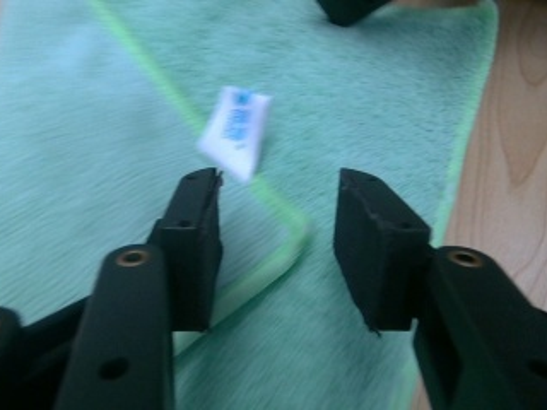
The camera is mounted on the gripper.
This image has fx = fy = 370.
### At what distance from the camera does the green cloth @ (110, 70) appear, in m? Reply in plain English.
The depth of the green cloth @ (110, 70) is 0.162 metres.

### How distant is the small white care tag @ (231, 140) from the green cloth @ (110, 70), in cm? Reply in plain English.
A string stretched from the green cloth @ (110, 70) to the small white care tag @ (231, 140) would measure 6.6 centimetres.

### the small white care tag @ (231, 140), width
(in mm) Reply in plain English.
Side to side, the width of the small white care tag @ (231, 140) is about 22 millimetres.

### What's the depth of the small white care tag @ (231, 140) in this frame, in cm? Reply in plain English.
In camera coordinates, the small white care tag @ (231, 140) has a depth of 14.7 centimetres.

